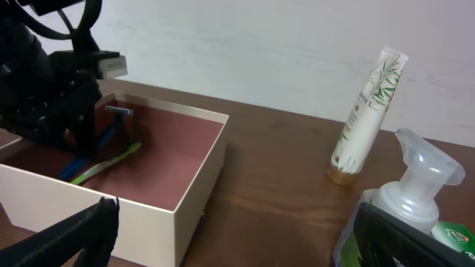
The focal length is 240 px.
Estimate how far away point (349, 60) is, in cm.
51.6
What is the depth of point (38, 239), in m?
0.061
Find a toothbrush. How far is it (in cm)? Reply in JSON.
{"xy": [101, 166], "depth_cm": 34.4}
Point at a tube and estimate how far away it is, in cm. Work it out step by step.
Pixel: (357, 137)
Edge pixels: (337, 183), (395, 50)
Size in the image = √((395 - 337)² + (183 - 50)²) = 145 px
Physical size ≈ 20.4 cm
Depth = focal length × physical size / size in the image = 240 × 20.4 / 145 = 33.8 cm
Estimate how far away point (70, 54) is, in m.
0.252
